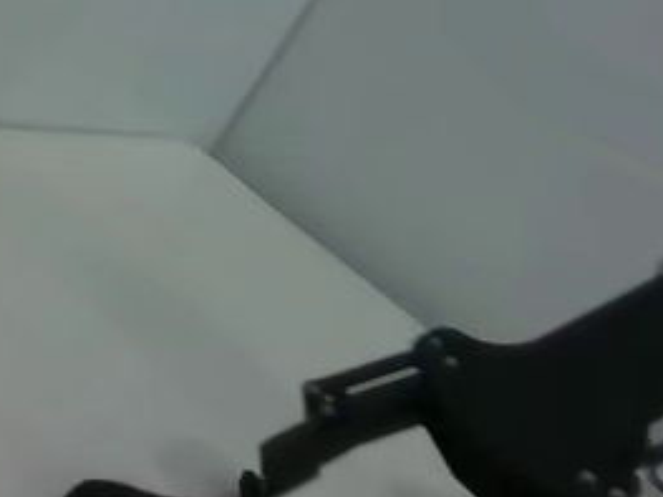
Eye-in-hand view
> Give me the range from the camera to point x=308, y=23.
1011 millimetres
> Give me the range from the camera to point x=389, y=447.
746 millimetres
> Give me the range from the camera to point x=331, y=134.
1011 millimetres
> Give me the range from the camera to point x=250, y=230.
915 millimetres
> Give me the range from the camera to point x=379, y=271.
1002 millimetres
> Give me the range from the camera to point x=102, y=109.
882 millimetres
